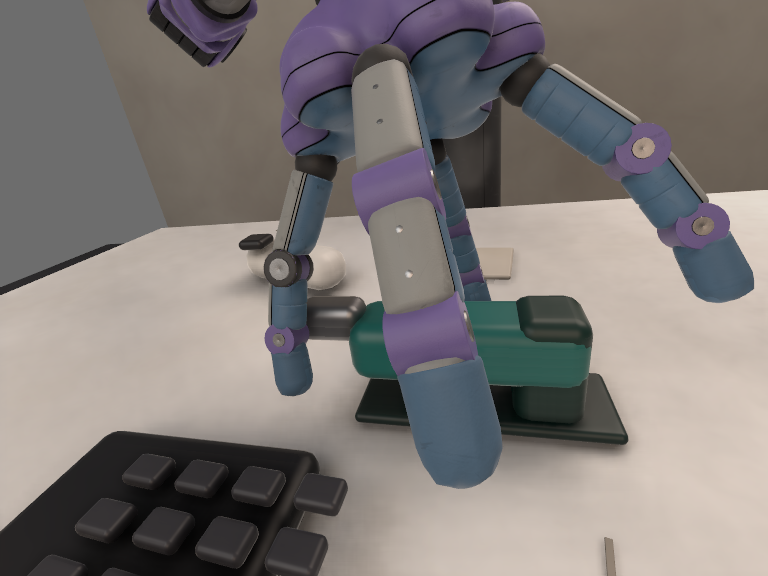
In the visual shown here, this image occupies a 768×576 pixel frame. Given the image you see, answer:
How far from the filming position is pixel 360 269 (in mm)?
501

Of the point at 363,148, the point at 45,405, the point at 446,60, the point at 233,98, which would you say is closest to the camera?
the point at 363,148

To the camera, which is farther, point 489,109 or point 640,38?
point 640,38

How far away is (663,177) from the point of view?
0.16 meters

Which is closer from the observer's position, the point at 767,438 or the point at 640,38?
the point at 767,438

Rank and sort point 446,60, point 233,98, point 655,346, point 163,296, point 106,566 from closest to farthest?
point 446,60 < point 106,566 < point 655,346 < point 163,296 < point 233,98

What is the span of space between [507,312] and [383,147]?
5.86 inches

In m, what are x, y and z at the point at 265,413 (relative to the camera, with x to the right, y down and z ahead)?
(-0.085, 0.090, 0.274)

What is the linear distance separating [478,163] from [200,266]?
60.8 centimetres

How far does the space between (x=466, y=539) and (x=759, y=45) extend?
2.20m

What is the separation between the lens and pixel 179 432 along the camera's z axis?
26.7 centimetres

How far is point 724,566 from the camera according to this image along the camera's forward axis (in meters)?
0.16

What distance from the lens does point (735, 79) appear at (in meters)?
1.54

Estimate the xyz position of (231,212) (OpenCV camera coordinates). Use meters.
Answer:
(-0.931, -0.461, 2.334)

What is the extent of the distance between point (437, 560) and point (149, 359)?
12.38 inches

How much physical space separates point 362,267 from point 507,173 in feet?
5.30

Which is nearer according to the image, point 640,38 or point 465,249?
point 465,249

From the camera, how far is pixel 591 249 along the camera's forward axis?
1.534 feet

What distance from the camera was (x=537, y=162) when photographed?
72.39 inches

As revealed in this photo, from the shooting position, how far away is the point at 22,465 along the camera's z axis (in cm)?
25.7

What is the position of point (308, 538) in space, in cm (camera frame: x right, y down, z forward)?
(-3.0, 10.0, 15.2)

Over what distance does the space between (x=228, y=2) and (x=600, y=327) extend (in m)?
0.43

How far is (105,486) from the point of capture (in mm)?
205
